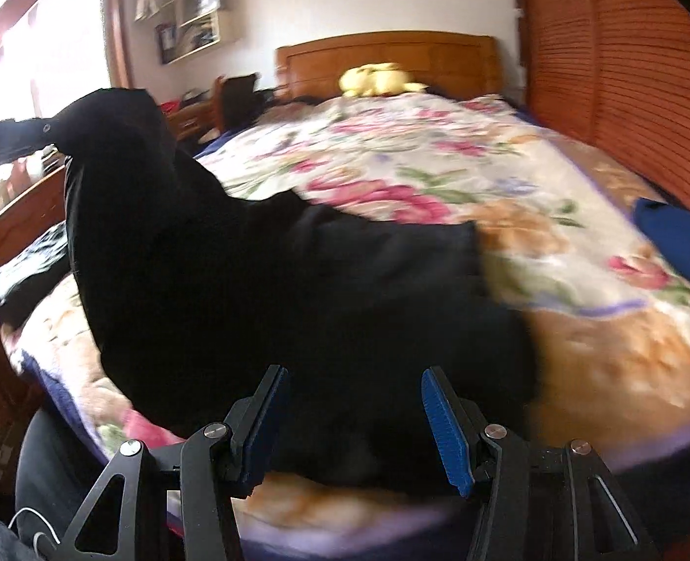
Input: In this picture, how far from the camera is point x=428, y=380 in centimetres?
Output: 10.5 centimeters or so.
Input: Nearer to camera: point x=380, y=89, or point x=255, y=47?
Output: That would be point x=380, y=89.
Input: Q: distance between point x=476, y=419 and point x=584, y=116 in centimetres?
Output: Straight line: 122.5 centimeters.
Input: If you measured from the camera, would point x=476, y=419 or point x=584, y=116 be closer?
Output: Point x=476, y=419, I think.
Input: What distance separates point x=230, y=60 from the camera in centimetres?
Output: Close to 161.6 centimeters.
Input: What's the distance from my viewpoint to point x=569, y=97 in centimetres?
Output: It's roughly 78.4 centimeters from the lens.
